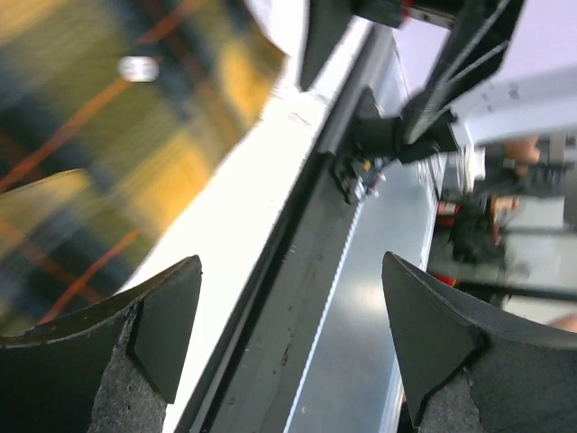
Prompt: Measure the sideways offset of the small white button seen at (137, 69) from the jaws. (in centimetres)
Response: Left: 8.2cm.

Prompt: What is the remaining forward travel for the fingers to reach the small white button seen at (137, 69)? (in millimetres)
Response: About 100mm.

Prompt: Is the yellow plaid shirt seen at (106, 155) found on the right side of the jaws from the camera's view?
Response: No.

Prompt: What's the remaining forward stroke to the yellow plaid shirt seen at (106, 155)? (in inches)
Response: About 2.6in.

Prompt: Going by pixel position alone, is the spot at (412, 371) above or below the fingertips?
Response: Below.

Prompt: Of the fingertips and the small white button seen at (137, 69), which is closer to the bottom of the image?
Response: The fingertips.

